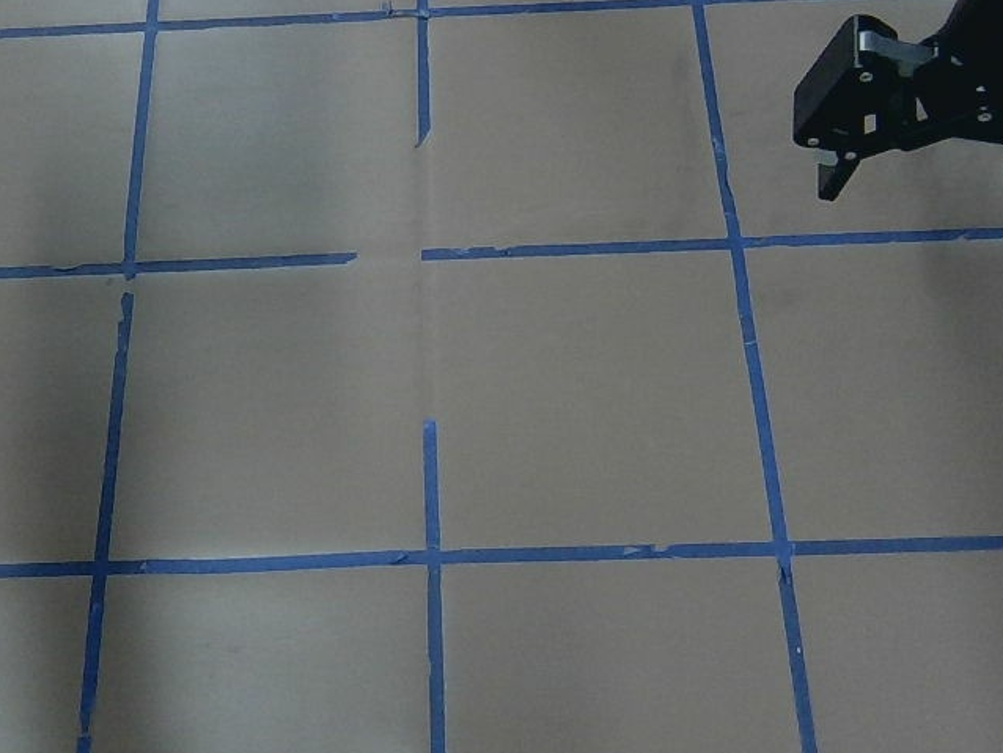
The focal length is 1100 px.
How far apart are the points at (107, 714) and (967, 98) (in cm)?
64.7
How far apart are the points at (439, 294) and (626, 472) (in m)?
0.197
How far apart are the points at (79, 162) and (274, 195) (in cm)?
17.7
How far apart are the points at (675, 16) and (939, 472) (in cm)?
43.2
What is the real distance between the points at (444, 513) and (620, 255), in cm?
24.7
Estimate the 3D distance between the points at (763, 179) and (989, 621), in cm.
36.3
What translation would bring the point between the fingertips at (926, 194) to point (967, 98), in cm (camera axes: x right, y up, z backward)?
-2.4, 3.2, 8.5
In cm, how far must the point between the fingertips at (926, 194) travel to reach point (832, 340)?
33.9
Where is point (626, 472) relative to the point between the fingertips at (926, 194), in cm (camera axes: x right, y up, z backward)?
-8.4, -18.2, -28.2
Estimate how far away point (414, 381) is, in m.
0.839
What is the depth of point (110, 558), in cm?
79.7
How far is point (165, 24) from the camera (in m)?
0.993
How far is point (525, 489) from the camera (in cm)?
80.0
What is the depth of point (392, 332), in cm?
85.9
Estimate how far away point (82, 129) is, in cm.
95.1
